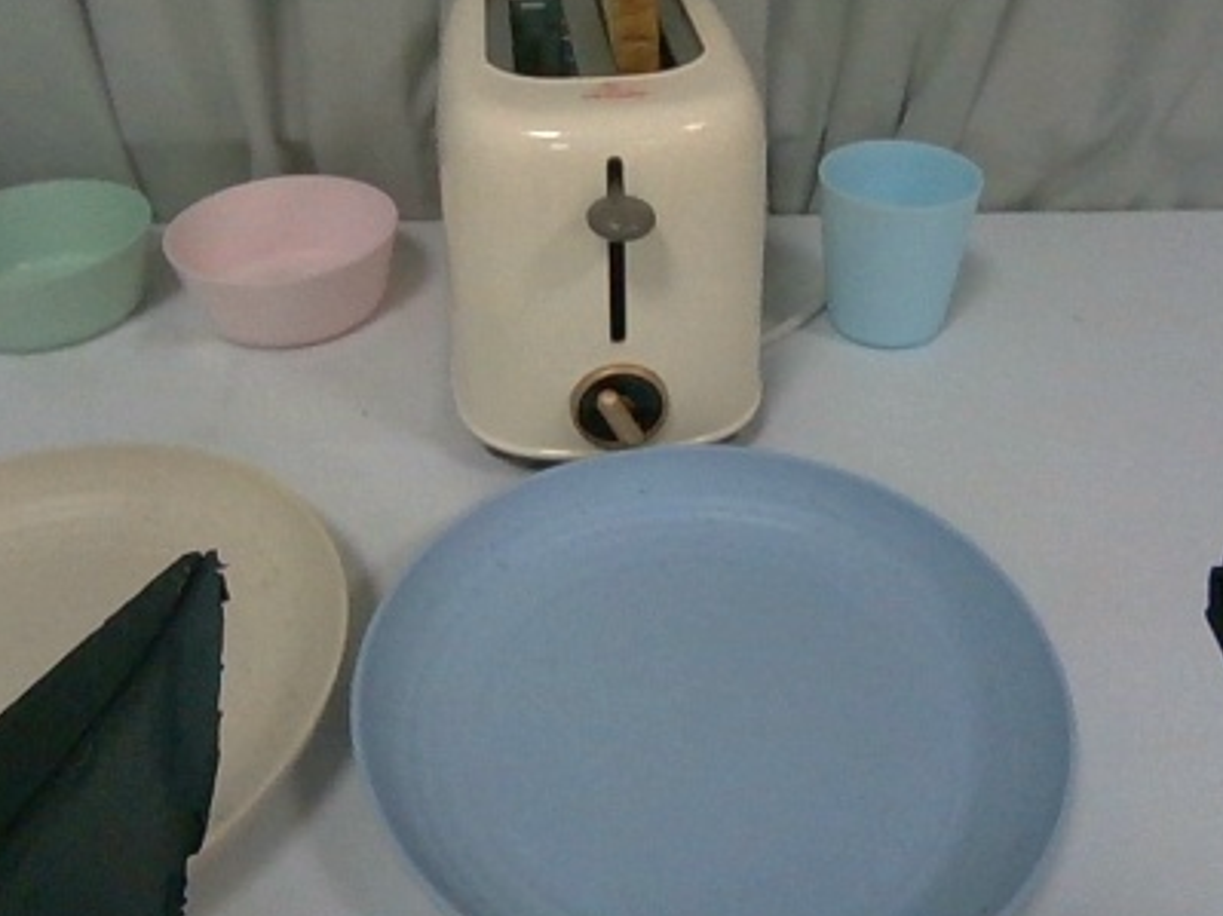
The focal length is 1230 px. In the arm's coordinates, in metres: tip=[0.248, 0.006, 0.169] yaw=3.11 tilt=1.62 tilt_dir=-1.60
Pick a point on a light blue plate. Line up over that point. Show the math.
Light blue plate: pixel (709, 718)
Where the gripper would land: below the picture
Offset right in the picture ≈ 0.030 m
Offset up in the picture ≈ 0.212 m
Picture right, in the arm's axes = (cos(yaw), sin(yaw)) = (cos(3.11), sin(3.11)) = (-1.000, 0.032)
Picture up, in the arm's axes = (-sin(yaw), cos(yaw)) = (-0.032, -1.000)
Move = offset right × picture right + offset up × picture up = 0.030 × (-1.000, 0.032) + 0.212 × (-0.032, -1.000) = (-0.037, -0.211) m
Target = tip + move = (0.248, 0.006) + (-0.037, -0.211) = (0.211, -0.205) m
Length of the move = √((-0.037)² + (-0.211)²) = 0.214 m
Lined up already (within 0.02 m)? 0.214 ≥ 0.02, so no
